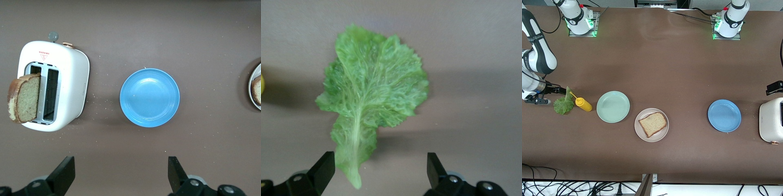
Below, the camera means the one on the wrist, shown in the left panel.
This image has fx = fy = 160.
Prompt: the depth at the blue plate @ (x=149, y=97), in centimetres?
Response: 54.0 centimetres

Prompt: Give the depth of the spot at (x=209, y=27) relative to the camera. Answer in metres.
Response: 0.510 metres

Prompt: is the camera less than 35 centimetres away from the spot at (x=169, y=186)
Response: No

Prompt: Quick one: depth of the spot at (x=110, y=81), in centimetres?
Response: 53.6 centimetres

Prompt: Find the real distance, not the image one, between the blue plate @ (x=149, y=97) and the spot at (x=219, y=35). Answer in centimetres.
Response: 30.4 centimetres

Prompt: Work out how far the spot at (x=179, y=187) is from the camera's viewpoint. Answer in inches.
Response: 4.2 inches

